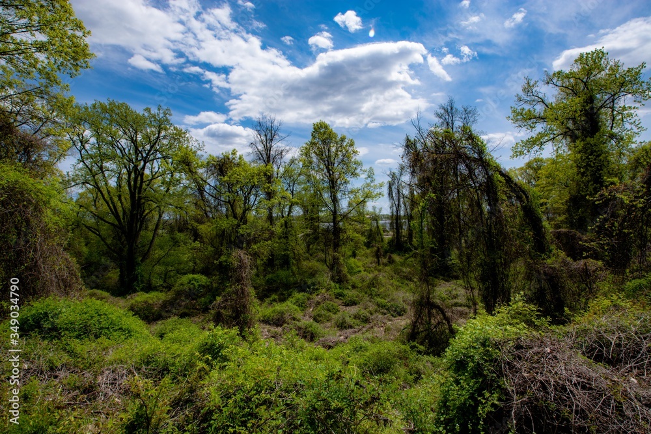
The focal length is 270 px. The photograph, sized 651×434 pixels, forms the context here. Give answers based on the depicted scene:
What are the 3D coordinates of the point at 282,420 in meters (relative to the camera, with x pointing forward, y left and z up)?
(3.43, 0.55, -2.61)

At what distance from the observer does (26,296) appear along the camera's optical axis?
7082mm

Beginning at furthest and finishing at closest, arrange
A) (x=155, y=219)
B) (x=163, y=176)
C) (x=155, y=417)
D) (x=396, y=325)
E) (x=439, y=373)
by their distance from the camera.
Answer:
(x=155, y=219), (x=163, y=176), (x=396, y=325), (x=439, y=373), (x=155, y=417)

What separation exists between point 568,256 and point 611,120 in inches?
362

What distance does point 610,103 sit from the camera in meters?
13.1

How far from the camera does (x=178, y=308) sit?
12.4 m

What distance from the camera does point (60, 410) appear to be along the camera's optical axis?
371 centimetres

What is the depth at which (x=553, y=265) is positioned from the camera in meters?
7.03

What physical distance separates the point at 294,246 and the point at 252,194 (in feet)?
14.4

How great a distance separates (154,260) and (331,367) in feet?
56.3

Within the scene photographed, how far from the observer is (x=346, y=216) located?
18.2 m

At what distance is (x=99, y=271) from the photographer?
1820cm

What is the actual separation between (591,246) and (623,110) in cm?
1094

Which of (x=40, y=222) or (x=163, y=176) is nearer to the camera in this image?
(x=40, y=222)

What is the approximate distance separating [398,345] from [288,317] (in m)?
5.03

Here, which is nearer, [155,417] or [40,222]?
[155,417]

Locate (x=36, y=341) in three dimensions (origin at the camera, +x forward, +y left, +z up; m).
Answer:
(5.64, 6.10, -2.64)

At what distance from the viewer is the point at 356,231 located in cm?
1881

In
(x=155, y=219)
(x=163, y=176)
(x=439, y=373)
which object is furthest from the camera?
(x=155, y=219)

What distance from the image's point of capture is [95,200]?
18500 millimetres

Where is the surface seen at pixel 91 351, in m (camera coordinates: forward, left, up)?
(5.66, 4.96, -2.84)

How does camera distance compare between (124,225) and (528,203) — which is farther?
(124,225)

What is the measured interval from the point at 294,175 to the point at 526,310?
52.6 feet
